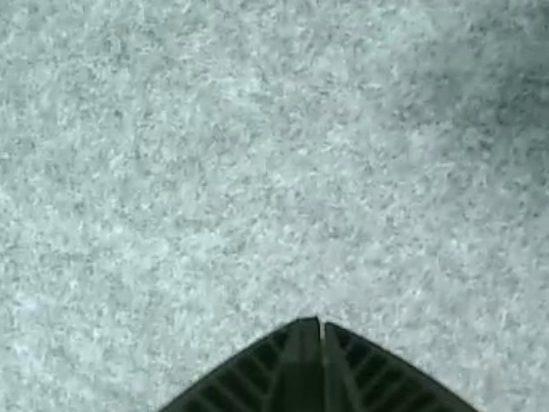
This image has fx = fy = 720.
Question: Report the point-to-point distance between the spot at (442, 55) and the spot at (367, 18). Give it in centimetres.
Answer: 2 centimetres

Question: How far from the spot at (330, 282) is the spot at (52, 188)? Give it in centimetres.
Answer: 9 centimetres

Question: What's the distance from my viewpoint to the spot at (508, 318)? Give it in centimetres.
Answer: 19 centimetres

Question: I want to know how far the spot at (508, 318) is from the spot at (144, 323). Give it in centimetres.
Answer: 11 centimetres

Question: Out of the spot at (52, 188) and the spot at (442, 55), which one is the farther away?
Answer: The spot at (52, 188)

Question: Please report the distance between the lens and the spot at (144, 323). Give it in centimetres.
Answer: 22 centimetres

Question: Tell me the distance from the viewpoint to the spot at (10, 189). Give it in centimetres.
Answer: 23 centimetres

